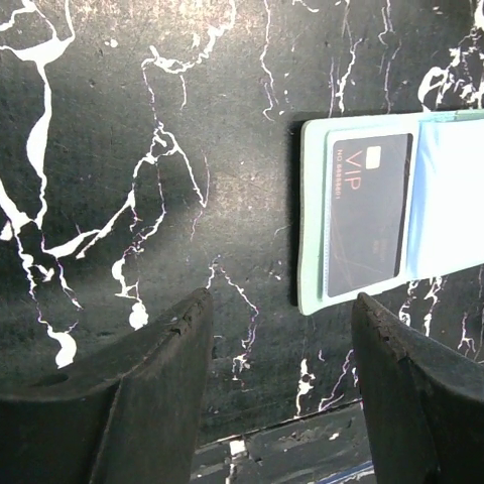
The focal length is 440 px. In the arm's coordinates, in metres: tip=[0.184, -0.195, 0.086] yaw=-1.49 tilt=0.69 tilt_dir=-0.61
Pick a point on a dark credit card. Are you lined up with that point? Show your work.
Dark credit card: pixel (371, 160)
Spot straight below the gripper: (212, 236)
Error right in the picture ≈ 0.083 m
Error up in the picture ≈ 0.031 m
Picture right, in the arm's axes = (cos(yaw), sin(yaw)) = (cos(-1.49), sin(-1.49)) = (0.081, -0.997)
Picture up, in the arm's axes = (-sin(yaw), cos(yaw)) = (0.997, 0.081)
Move = error right · picture right + error up · picture up = 0.083 · (0.081, -0.997) + 0.031 · (0.997, 0.081) = (0.038, -0.080) m
New position = tip + move = (0.184, -0.195) + (0.038, -0.080) = (0.222, -0.275) m
Distance to move = √(0.038² + (-0.080)²) = 0.089 m
Lined up (within 0.02 m)? 0.089 ≥ 0.02, so no
